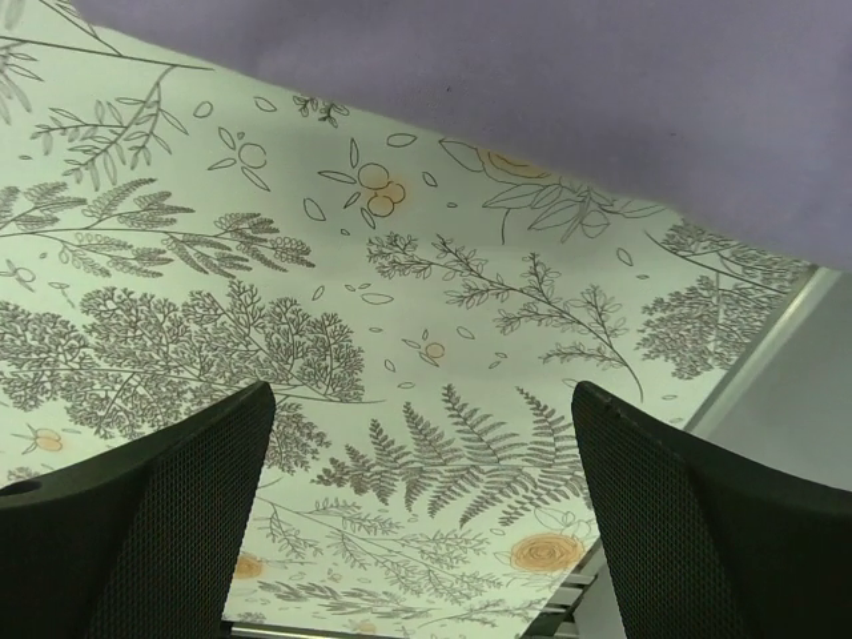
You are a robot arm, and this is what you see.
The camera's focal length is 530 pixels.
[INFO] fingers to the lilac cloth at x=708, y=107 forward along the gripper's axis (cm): 5
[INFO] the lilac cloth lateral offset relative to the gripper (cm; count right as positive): +8
